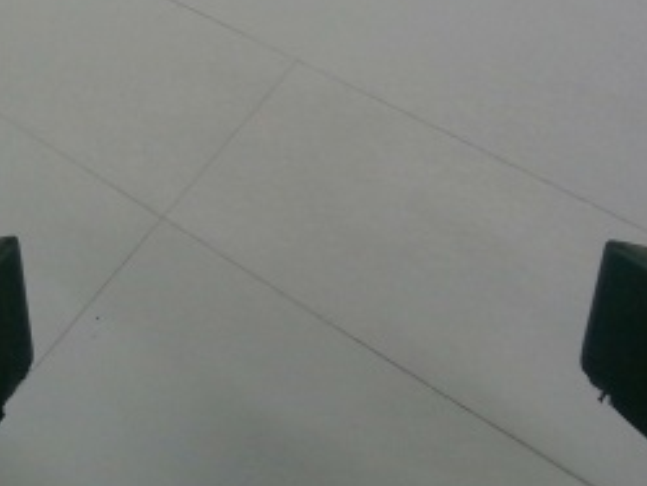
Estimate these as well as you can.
Need the closer of the spot at <310, 380> and the lined worktop near <326, 178> to the camera.
(A) the spot at <310, 380> (B) the lined worktop near <326, 178>
A

Camera-wise, the spot at <630, 326> or the spot at <71, 437>, which is closer?
(A) the spot at <71, 437> (B) the spot at <630, 326>
B

In the actual world, the spot at <27, 27> is how far from the spot at <141, 128>?
(A) 8.3 cm (B) 3.6 cm (C) 5.5 cm
A

Depth check: is the spot at <61, 331> in front of the spot at <141, 128> from the camera's point of view?
(A) Yes (B) No
A

What depth does the camera see the spot at <27, 27> at?
(A) 42.9 cm (B) 24.2 cm
B

